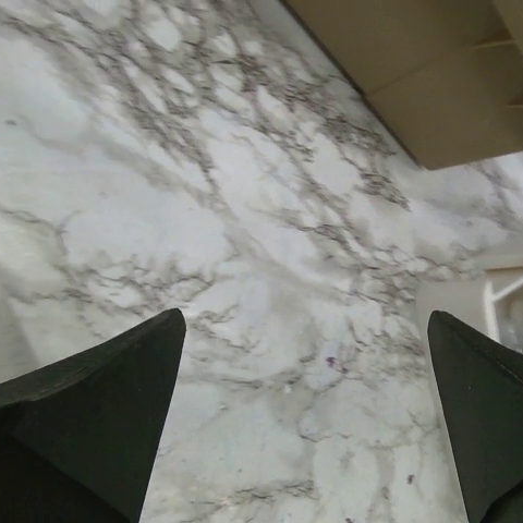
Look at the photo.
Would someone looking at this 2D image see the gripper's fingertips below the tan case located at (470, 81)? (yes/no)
Yes.
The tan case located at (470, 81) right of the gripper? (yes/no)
Yes.
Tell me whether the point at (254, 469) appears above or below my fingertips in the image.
In the image, the point at (254, 469) is below the fingertips.
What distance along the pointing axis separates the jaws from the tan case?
The forward distance from the fingertips along the gripper's axis to the tan case is 0.228 m.
